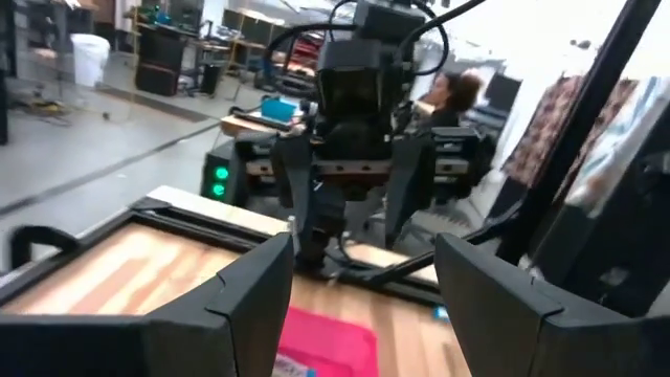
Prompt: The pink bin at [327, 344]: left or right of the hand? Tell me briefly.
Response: The pink bin? left.

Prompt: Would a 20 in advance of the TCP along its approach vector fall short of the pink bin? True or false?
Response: false

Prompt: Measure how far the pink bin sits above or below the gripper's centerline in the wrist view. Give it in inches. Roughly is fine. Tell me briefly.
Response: Around 13 in down, I think.

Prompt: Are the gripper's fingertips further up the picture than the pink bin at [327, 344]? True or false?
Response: True.

